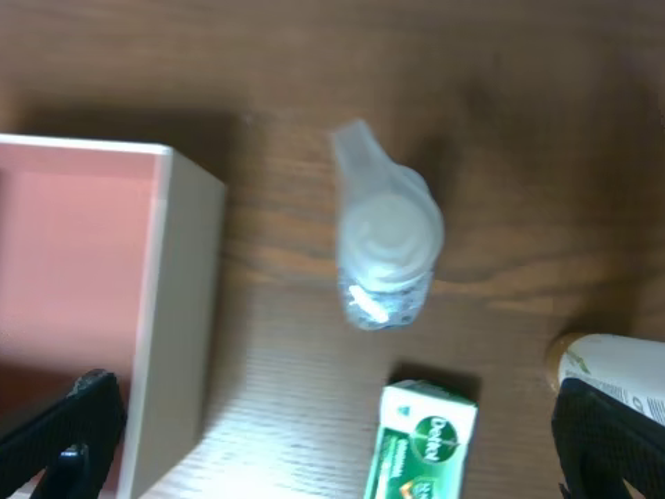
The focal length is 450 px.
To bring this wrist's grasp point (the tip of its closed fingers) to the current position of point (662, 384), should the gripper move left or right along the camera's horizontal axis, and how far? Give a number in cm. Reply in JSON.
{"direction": "right", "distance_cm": 12.9}

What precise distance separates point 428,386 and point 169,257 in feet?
0.580

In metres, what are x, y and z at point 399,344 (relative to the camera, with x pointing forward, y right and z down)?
(0.305, 0.046, 0.064)

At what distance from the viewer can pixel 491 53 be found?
31.6 centimetres

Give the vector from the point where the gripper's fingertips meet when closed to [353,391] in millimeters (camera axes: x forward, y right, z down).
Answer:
(211, 15, 62)

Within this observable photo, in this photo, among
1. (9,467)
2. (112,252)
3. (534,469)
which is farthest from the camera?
(112,252)

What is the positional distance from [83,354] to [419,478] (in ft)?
0.817

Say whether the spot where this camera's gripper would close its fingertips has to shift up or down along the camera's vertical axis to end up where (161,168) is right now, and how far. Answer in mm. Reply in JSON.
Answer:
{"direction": "up", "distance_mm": 77}

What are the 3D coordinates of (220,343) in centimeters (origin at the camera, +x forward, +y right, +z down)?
(31.8, -7.9, 6.6)

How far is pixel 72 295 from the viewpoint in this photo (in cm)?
33.2

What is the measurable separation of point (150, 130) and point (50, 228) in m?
0.106

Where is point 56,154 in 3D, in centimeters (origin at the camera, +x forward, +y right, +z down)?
(27.1, -16.9, -5.8)

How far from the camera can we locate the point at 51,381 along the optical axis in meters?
0.328

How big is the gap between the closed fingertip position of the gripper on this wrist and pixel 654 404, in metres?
0.154

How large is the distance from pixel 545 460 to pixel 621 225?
0.162 meters

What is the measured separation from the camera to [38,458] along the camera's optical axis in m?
0.070

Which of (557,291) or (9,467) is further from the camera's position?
(557,291)

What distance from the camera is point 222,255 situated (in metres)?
0.323

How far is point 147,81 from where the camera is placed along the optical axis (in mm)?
341

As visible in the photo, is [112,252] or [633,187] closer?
[633,187]

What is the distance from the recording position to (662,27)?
1.002 feet

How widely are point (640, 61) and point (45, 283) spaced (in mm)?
455

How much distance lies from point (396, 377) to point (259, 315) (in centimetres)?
10.4

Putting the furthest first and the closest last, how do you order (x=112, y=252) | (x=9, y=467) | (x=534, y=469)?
1. (x=112, y=252)
2. (x=534, y=469)
3. (x=9, y=467)

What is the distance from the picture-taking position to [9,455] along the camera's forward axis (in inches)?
2.58

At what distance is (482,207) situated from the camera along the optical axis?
30.7cm

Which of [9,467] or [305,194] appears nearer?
[9,467]
